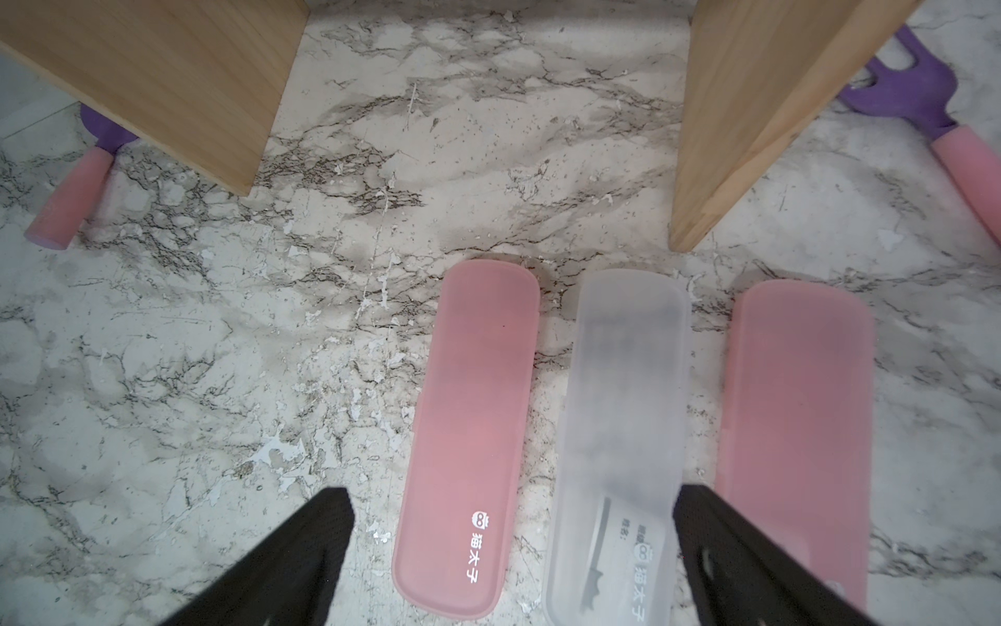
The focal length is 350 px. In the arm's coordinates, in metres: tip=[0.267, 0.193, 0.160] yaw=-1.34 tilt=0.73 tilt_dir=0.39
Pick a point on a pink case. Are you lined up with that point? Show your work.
Pink case: at (456, 516)
Going straight down, the gripper lands at: (534, 447)
Error right in the picture ≈ -0.051 m
Error up in the picture ≈ -0.039 m
Picture right, in the arm's axes = (cos(yaw), sin(yaw)) = (cos(-1.34), sin(-1.34)) = (0.229, -0.973)
Picture up, in the arm's axes = (-sin(yaw), cos(yaw)) = (0.973, 0.229)
Move = error right · picture right + error up · picture up = -0.051 · (0.229, -0.973) + (-0.039) · (0.973, 0.229) = (-0.050, 0.041) m
Goal = tip + move = (0.267, 0.193) + (-0.050, 0.041) = (0.217, 0.234) m
Length of the move = √((-0.050)² + 0.041²) = 0.065 m
Lined up (within 0.02 m)? 0.065 ≥ 0.02, so no
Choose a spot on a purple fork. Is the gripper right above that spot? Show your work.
Purple fork: at (912, 92)
Going straight down, the gripper lands at: (534, 447)
Error right in the picture ≈ 0.273 m
Error up in the picture ≈ 0.233 m
Picture right, in the arm's axes = (cos(yaw), sin(yaw)) = (cos(-1.34), sin(-1.34)) = (0.229, -0.973)
Picture up, in the arm's axes = (-sin(yaw), cos(yaw)) = (0.973, 0.229)
Move = error right · picture right + error up · picture up = 0.273 · (0.229, -0.973) + 0.233 · (0.973, 0.229) = (0.289, -0.212) m
Goal = tip + move = (0.267, 0.193) + (0.289, -0.212) = (0.556, -0.019) m
Length of the move = √(0.289² + (-0.212)²) = 0.358 m
Lined up (within 0.02 m)? 0.358 ≥ 0.02, so no
